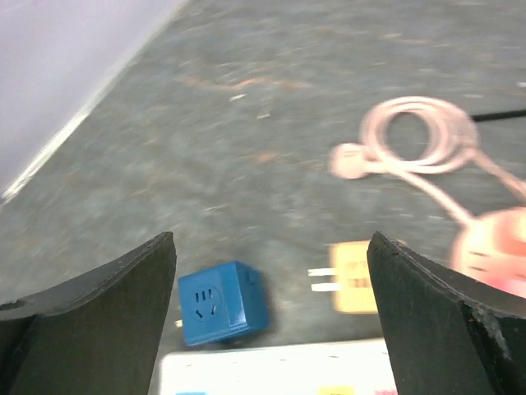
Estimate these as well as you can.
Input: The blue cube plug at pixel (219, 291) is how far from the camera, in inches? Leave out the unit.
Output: 11.9
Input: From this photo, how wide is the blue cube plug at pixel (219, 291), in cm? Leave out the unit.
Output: 7.8
